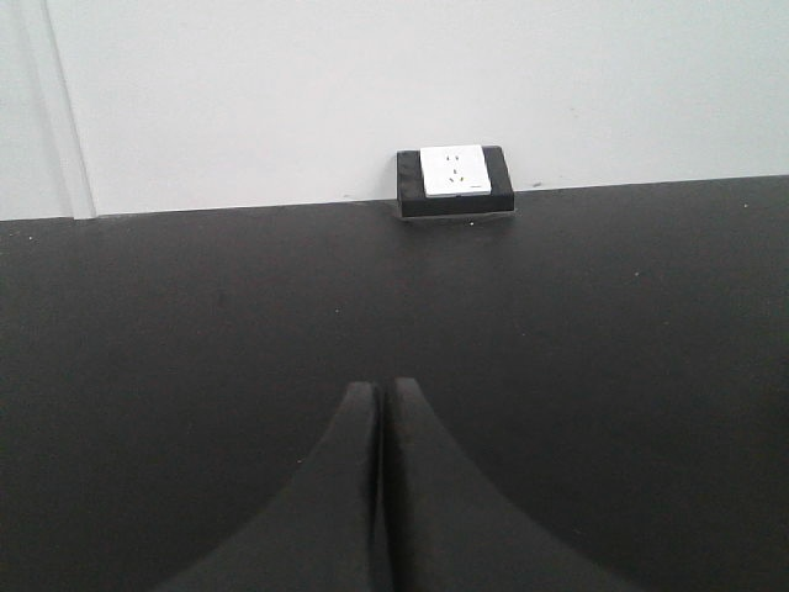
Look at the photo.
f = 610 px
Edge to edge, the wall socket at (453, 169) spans 3 in.
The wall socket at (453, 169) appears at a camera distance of 32 in.
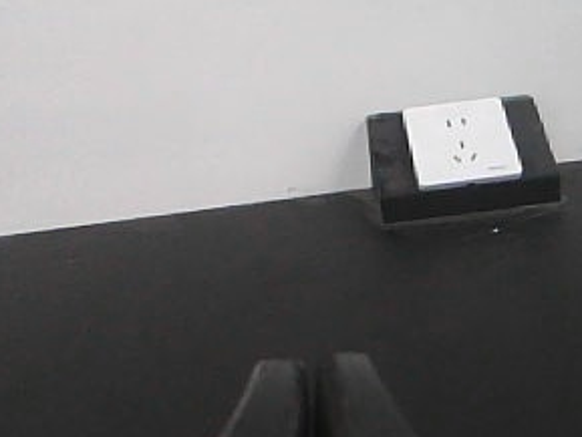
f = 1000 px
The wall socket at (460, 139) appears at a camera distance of 33 in.
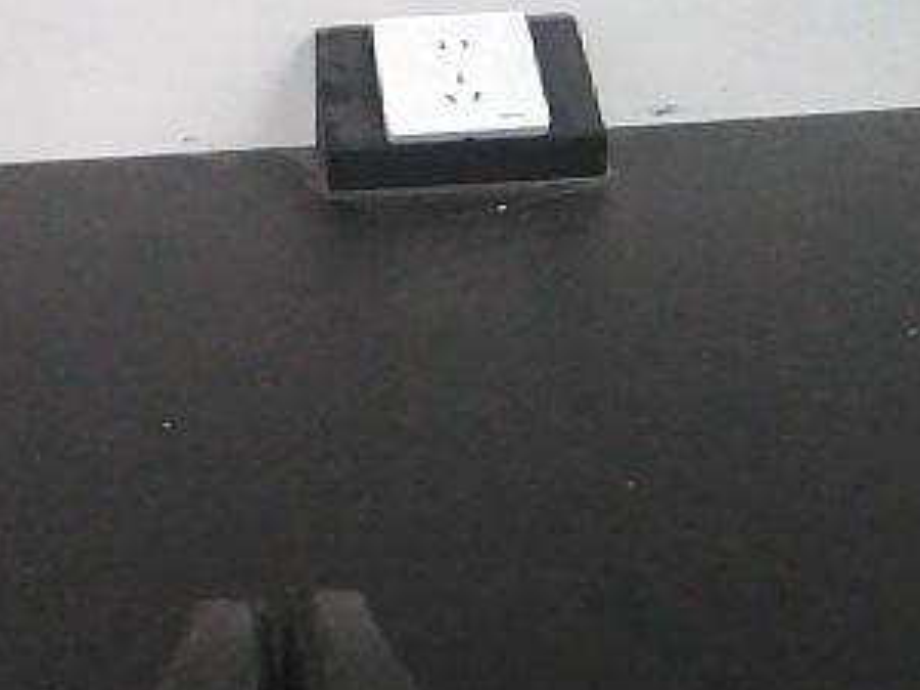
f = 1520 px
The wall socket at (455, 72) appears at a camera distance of 32 in.
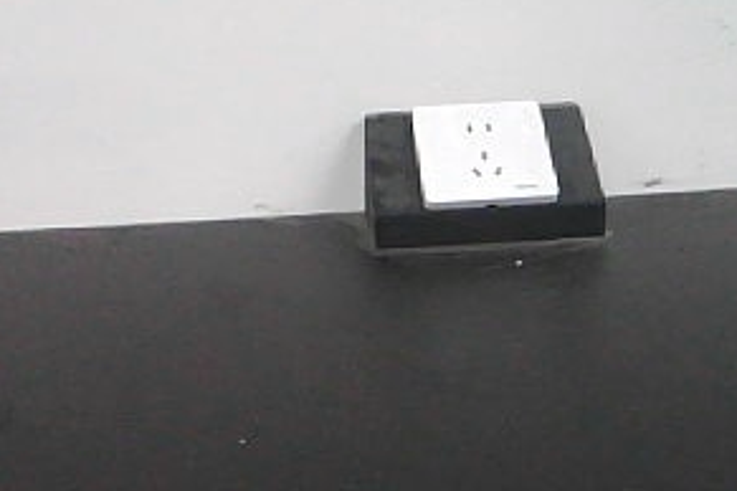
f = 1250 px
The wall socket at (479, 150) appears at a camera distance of 32 in.
